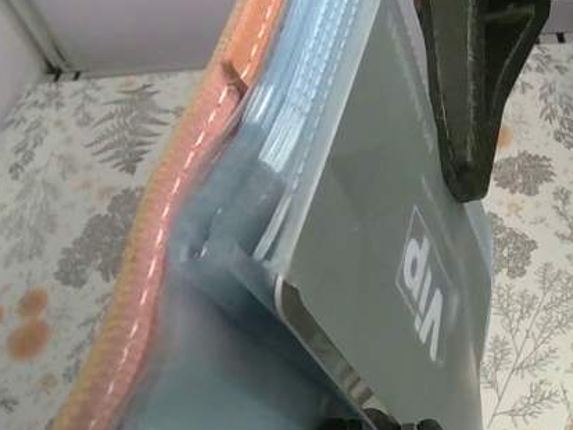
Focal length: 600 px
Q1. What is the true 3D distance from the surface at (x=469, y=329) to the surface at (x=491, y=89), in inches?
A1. 2.0

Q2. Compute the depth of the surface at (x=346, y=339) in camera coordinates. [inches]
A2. 3.0

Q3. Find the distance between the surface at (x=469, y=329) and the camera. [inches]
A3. 4.5

